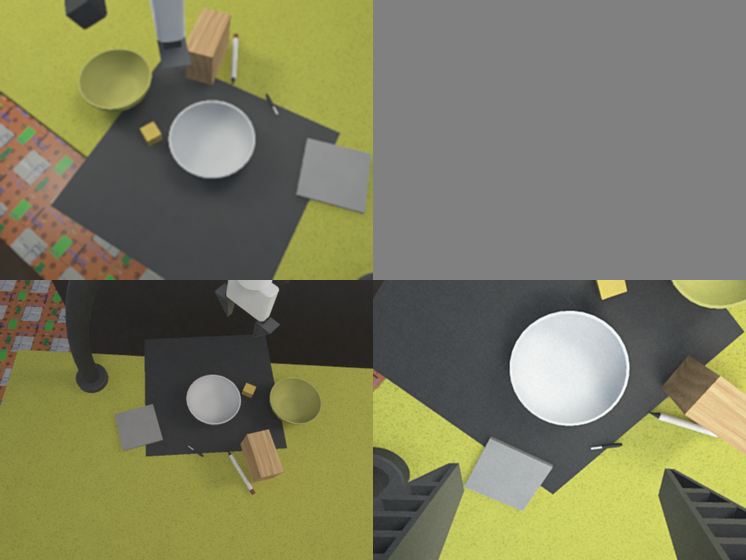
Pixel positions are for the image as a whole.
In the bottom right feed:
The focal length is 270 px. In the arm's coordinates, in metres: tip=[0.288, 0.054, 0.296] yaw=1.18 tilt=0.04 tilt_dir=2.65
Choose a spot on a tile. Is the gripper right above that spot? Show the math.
Tile: at (508, 474)
Going straight down, the gripper lands at: (566, 328)
Gap right in the picture ≈ -0.090 m
Gap up in the picture ≈ -0.239 m
Picture right, in the arm's axes = (cos(yaw), sin(yaw)) = (cos(1.18), sin(1.18)) = (0.381, 0.925)
Picture up, in the arm's axes = (-sin(yaw), cos(yaw)) = (-0.925, 0.381)
Move = gap right × picture right + gap up × picture up = -0.090 × (0.381, 0.925) + (-0.239) × (-0.925, 0.381) = (0.187, -0.174) m
New position = tip + move = (0.288, 0.054) + (0.187, -0.174) = (0.475, -0.120) m
Distance to move = √(0.187² + (-0.174)²) = 0.255 m
Lined up (within 0.02 m)? 0.255 ≥ 0.02, so no
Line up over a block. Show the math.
Block: at (610, 282)
Going straight down, the gripper lands at: (566, 328)
Gap right in the picture ≈ 0.050 m
Gap up in the picture ≈ 0.055 m
Picture right, in the arm's axes = (cos(yaw), sin(yaw)) = (cos(1.18), sin(1.18)) = (0.381, 0.925)
Picture up, in the arm's axes = (-sin(yaw), cos(yaw)) = (-0.925, 0.381)
Move = gap right × picture right + gap up × picture up = 0.050 × (0.381, 0.925) + 0.055 × (-0.925, 0.381) = (-0.032, 0.067) m
New position = tip + move = (0.288, 0.054) + (-0.032, 0.067) = (0.256, 0.121) m
Distance to move = √((-0.032)² + 0.067²) = 0.074 m
Already lined up (within 0.02 m)? 0.074 ≥ 0.02, so no
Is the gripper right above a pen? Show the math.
Pen: at (681, 423)
Going straight down, the gripper lands at: (566, 328)
Gap right in the picture ≈ 0.176 m
Gap up in the picture ≈ -0.133 m
Picture right, in the arm's axes = (cos(yaw), sin(yaw)) = (cos(1.18), sin(1.18)) = (0.381, 0.925)
Picture up, in the arm's axes = (-sin(yaw), cos(yaw)) = (-0.925, 0.381)
Move = gap right × picture right + gap up × picture up = 0.176 × (0.381, 0.925) + (-0.133) × (-0.925, 0.381) = (0.190, 0.112) m
New position = tip + move = (0.288, 0.054) + (0.190, 0.112) = (0.478, 0.166) m
Distance to move = √(0.190² + 0.112²) = 0.221 m
Lined up (within 0.02 m)? 0.221 ≥ 0.02, so no
